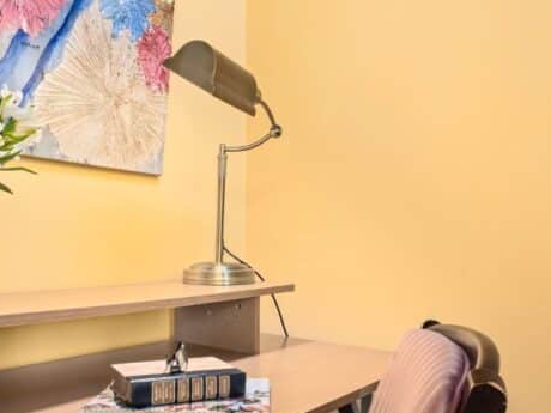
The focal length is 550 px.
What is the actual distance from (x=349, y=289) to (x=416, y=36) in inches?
27.9

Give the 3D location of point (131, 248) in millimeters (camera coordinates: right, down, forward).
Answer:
(-384, 111, 1413)

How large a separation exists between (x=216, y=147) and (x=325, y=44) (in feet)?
1.47

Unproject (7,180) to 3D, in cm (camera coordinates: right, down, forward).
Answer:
(-57, -6, 111)

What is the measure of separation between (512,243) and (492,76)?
0.41 meters

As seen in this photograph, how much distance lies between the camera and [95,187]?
132 cm

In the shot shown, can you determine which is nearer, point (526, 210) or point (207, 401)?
point (207, 401)

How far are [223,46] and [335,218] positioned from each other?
661 mm

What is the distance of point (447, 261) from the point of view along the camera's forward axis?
1.45 metres

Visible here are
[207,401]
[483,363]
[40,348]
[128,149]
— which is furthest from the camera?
[128,149]

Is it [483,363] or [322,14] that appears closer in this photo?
[483,363]

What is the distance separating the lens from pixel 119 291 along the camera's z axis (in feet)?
3.83

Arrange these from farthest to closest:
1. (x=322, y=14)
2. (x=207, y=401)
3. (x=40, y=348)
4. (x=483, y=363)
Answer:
(x=322, y=14)
(x=40, y=348)
(x=207, y=401)
(x=483, y=363)

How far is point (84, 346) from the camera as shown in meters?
1.27

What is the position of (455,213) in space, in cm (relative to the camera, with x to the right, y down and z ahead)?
(45, 2, 145)

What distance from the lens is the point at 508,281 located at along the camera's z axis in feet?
4.48

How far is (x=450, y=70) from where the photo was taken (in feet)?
4.85

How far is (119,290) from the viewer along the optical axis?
1.19 metres

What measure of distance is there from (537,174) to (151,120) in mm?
954

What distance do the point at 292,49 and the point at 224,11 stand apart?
0.84 feet

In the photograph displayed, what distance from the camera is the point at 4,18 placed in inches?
43.6

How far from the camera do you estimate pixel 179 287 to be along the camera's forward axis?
1.27m

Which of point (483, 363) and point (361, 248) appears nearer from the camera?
point (483, 363)
